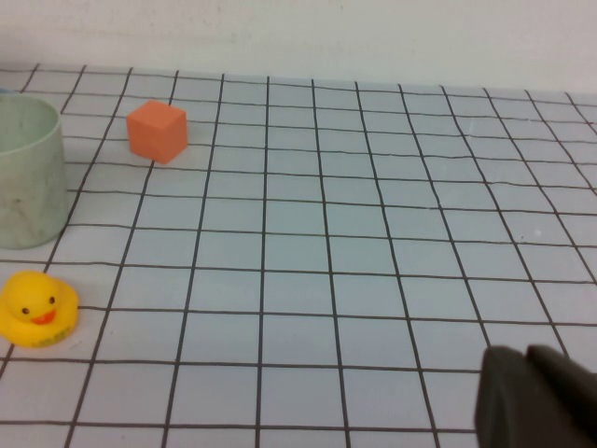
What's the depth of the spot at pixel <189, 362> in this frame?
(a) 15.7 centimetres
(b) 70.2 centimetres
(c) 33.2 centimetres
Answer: c
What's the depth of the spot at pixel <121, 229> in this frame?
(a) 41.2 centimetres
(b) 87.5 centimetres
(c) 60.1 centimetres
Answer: a
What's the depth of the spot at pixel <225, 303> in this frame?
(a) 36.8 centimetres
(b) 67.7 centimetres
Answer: a
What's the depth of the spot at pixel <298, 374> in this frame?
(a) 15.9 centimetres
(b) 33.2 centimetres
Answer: b
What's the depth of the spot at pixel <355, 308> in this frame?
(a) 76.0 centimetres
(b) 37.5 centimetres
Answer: b
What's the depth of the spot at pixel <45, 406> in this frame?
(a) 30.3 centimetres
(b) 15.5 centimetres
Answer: a
